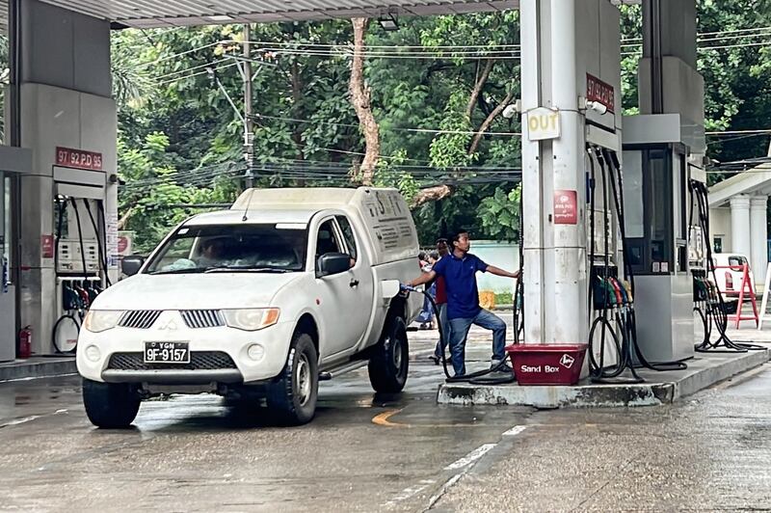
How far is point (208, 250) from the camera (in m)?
12.133
